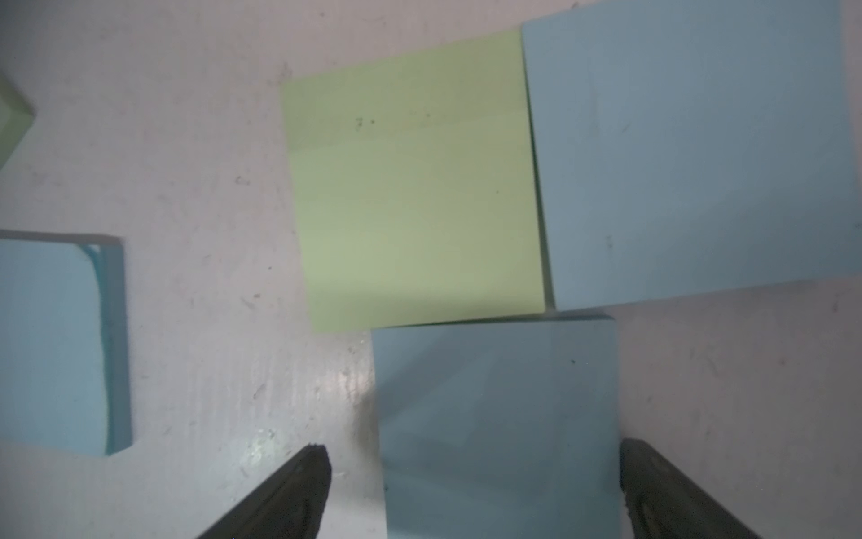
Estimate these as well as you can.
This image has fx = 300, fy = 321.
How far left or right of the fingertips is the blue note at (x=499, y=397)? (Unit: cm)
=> It's 1.1 centimeters right.
